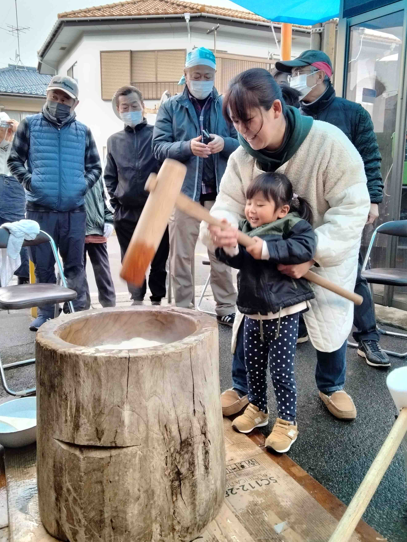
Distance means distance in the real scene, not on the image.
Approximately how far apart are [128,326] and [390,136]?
12.3 feet

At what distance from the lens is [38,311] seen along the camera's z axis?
13.9 ft

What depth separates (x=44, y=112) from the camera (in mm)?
3785

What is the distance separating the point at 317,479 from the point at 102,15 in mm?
15706

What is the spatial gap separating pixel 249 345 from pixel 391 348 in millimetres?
1906

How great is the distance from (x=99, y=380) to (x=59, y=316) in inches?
26.7

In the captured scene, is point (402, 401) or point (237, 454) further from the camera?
point (237, 454)

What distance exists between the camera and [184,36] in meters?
14.9

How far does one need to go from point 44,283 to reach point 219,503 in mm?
2185

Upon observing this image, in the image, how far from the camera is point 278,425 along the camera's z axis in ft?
7.10

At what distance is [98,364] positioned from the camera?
4.50 feet

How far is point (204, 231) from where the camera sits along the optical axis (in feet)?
6.98

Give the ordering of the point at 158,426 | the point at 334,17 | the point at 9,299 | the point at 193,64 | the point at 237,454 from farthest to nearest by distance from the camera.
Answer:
the point at 334,17
the point at 193,64
the point at 9,299
the point at 237,454
the point at 158,426

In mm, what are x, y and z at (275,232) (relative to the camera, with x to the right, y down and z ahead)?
(319, -175, 1990)

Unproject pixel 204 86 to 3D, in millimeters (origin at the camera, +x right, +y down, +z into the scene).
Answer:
(8, -1611, 3809)

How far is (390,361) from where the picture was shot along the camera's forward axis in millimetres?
3360

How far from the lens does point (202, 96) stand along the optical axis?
12.7 feet

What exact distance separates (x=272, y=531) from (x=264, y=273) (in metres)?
1.00

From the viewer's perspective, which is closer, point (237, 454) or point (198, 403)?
point (198, 403)

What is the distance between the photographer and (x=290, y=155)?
2.05 meters

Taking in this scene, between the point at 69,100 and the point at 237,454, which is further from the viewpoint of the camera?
the point at 69,100

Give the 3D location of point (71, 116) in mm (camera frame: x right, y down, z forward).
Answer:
(-1178, -1383, 3895)

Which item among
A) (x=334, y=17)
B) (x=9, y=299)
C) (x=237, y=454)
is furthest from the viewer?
(x=334, y=17)
